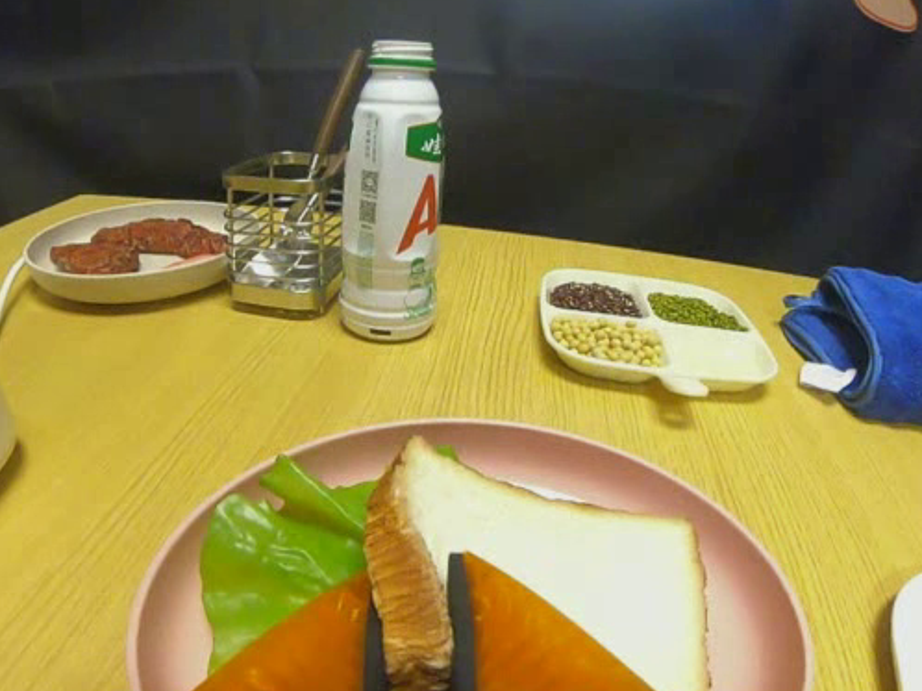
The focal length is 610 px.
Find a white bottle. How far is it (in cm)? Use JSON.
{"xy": [395, 128], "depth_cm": 32.5}
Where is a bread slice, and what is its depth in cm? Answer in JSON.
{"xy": [608, 564], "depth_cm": 15.4}
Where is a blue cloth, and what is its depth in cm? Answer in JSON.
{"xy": [921, 336], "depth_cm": 31.0}
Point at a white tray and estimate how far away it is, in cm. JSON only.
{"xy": [715, 360], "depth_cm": 35.8}
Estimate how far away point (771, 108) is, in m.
0.621
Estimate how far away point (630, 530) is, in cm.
16.7
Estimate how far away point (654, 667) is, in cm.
12.5
